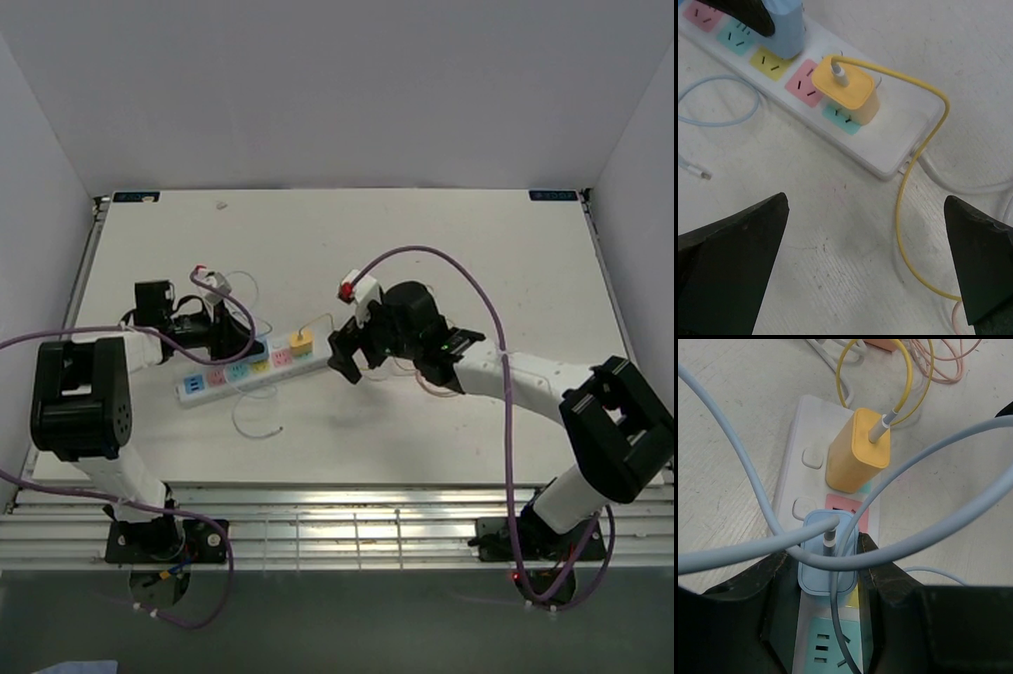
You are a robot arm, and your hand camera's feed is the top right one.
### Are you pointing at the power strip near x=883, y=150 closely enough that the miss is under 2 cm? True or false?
False

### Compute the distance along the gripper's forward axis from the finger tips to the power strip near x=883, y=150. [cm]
7

